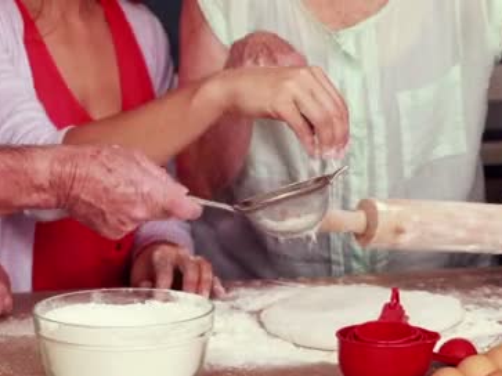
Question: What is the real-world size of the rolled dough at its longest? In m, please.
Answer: 0.24m

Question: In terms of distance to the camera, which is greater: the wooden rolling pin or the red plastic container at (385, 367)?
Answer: the wooden rolling pin

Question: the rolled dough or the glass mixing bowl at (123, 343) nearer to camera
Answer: the glass mixing bowl

